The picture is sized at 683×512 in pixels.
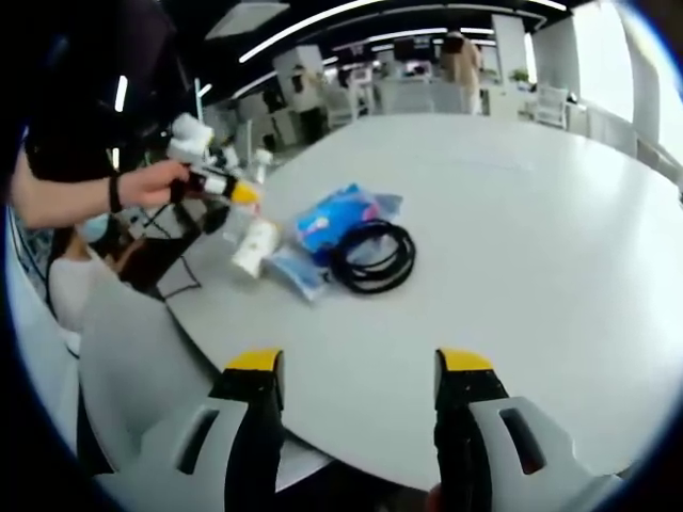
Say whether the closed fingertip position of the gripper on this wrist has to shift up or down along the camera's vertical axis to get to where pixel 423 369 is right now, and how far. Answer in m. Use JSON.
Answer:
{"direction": "down", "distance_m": 0.055}

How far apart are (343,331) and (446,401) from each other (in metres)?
0.17

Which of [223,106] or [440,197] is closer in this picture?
[440,197]

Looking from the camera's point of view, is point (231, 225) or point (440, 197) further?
point (231, 225)

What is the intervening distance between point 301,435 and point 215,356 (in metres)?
0.16

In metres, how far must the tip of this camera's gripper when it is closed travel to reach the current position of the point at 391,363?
0.09

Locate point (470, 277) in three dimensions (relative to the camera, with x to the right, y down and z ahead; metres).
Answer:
(0.140, 0.032, 0.240)

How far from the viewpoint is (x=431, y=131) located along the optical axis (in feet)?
2.14

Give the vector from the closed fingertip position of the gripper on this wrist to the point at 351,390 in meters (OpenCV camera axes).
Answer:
(-0.011, 0.076, 0.055)

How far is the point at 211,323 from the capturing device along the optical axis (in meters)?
0.28

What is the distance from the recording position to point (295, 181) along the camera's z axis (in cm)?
57.1

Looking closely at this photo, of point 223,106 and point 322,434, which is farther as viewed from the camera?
point 223,106

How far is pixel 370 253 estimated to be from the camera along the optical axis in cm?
30.0

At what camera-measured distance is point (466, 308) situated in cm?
21.3

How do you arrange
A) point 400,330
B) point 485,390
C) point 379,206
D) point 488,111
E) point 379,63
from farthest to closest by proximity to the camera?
point 379,63 > point 488,111 > point 379,206 > point 400,330 > point 485,390

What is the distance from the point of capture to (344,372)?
0.20 m

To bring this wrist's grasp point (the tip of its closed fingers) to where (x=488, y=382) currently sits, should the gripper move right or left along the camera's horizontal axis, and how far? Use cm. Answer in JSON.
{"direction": "right", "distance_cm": 4.3}

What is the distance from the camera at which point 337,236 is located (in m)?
0.33

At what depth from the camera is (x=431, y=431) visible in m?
0.14

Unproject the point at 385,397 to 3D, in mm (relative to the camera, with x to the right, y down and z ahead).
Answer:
(31, 131, 170)

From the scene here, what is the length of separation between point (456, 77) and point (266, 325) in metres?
2.82

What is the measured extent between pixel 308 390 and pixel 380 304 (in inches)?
4.80

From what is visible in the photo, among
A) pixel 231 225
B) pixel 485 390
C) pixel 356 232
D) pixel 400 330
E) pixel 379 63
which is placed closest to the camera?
pixel 485 390

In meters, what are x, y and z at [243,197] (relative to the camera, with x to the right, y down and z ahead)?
(-0.175, -0.086, 0.334)

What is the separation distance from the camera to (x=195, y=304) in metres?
0.32

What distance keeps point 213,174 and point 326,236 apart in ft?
0.68

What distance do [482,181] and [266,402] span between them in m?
0.47
